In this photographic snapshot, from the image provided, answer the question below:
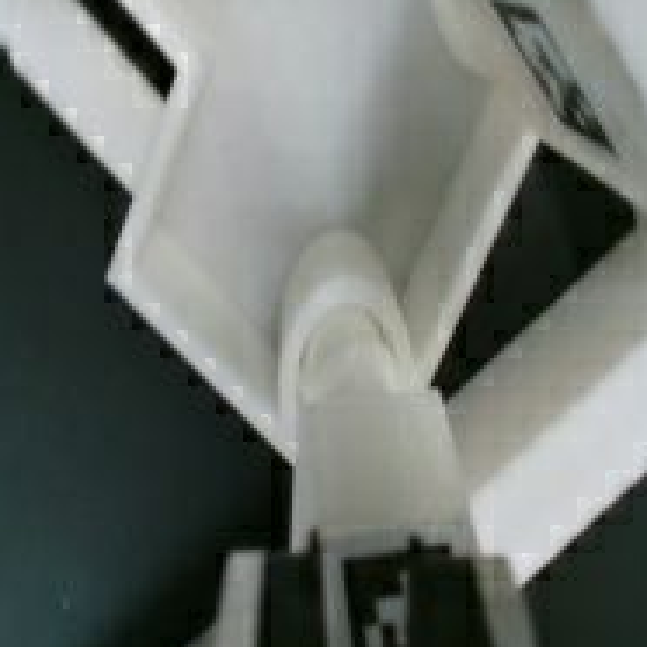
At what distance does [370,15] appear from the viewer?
141 millimetres

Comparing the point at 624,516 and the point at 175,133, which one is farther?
the point at 624,516

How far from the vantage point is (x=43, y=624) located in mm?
173

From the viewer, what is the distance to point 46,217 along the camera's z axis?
0.149 meters

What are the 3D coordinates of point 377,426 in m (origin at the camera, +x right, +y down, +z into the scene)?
(0.011, 0.012, 0.114)

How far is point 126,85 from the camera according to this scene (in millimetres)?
132

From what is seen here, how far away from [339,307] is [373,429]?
2.9 cm

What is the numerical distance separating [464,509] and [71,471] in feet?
0.382

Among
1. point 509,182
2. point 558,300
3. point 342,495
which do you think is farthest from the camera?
point 558,300

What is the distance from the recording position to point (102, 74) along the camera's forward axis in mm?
130

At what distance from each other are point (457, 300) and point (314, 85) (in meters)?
0.049

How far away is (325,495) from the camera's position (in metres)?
0.102

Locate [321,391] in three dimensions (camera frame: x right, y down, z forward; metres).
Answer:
(0.000, 0.009, 0.129)

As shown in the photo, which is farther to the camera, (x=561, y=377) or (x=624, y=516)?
(x=624, y=516)

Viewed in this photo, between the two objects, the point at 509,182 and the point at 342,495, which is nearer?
the point at 342,495

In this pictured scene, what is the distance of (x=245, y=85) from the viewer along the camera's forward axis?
0.144 m

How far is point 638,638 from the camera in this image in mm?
191

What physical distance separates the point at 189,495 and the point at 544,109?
116 mm

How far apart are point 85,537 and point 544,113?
0.143m

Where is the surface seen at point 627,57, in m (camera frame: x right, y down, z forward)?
(0.035, -0.017, 0.063)

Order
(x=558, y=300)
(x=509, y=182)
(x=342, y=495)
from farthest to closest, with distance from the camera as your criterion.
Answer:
1. (x=558, y=300)
2. (x=509, y=182)
3. (x=342, y=495)

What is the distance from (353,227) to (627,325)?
7.3cm

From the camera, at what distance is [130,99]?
132 mm
